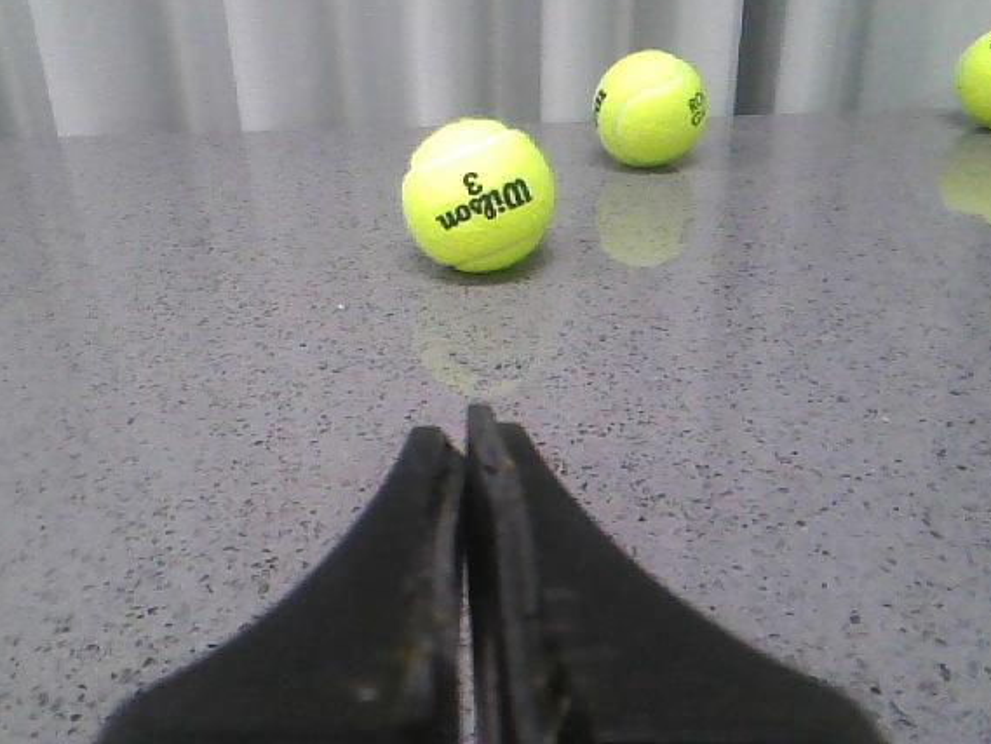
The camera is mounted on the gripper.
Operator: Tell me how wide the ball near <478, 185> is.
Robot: 65 millimeters
